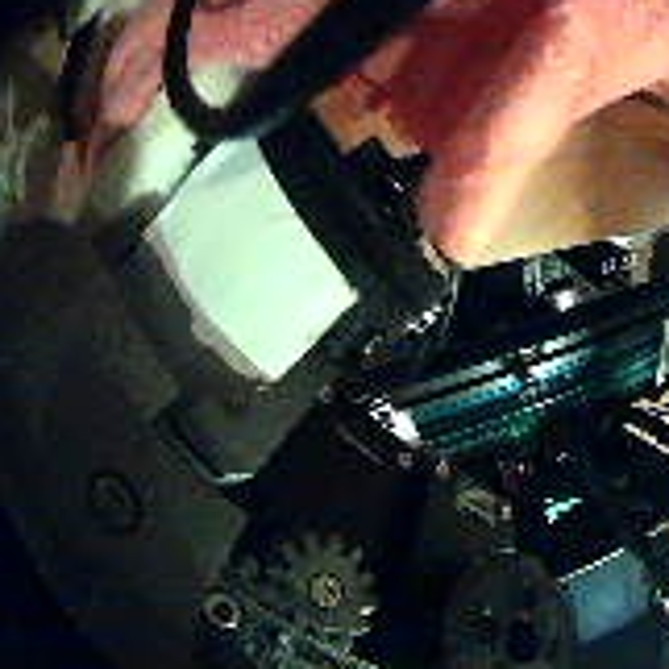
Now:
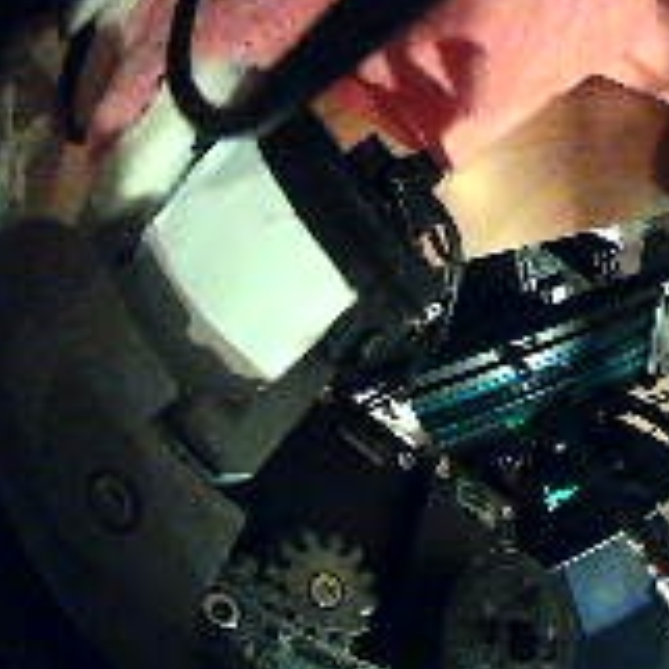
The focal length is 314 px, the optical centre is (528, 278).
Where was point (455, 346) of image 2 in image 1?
[458, 353]
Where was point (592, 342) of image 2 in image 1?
[598, 352]
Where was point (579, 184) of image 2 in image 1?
[597, 193]
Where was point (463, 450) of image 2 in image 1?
[464, 459]
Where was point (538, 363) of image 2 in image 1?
[545, 372]
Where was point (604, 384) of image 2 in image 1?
[609, 394]
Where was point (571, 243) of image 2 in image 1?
[581, 251]
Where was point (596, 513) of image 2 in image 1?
[597, 524]
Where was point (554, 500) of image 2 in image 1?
[555, 513]
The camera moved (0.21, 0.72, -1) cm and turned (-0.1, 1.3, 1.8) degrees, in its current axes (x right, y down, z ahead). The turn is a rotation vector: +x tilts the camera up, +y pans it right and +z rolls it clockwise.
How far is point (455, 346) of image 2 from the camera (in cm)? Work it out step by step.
Same point in image 1: (458, 353)
Lens distortion: small
Without the rotation = (458, 353) rotated by (0.1, -1.3, -1.8) degrees = (453, 355)
Shift in y = 355 - 346 = 9 px, too small to triangulate
Estimated depth: about 32.6 cm
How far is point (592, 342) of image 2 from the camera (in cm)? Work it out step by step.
Same point in image 1: (598, 352)
Lens distortion: small
Without the rotation = (598, 352) rotated by (0.1, -1.3, -1.8) degrees = (593, 349)
Shift in y = 349 - 342 = 7 px, too small to triangulate
Estimated depth: about 38.2 cm
